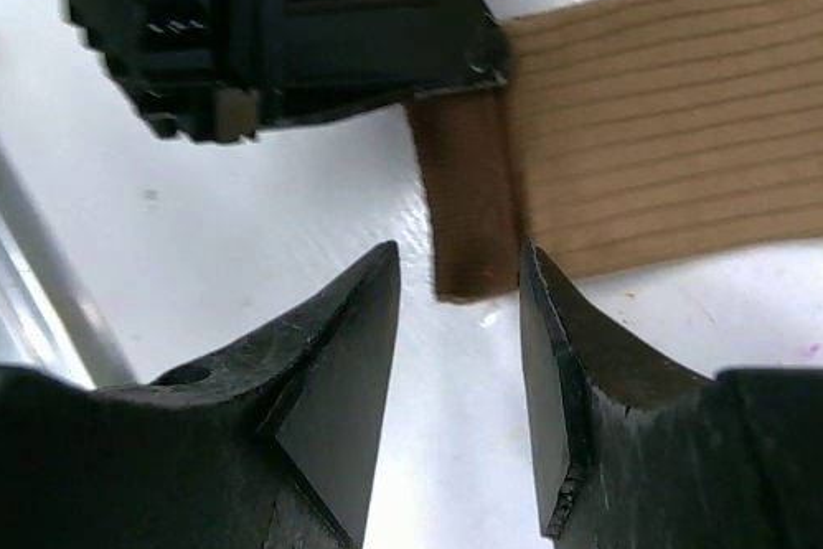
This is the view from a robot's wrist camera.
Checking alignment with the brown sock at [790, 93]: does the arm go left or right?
My answer: right.
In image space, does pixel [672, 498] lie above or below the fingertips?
In the 2D image, pixel [672, 498] is below the fingertips.
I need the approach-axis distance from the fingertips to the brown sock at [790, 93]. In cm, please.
I'd say 4.7 cm.
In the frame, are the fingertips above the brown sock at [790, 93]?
No.
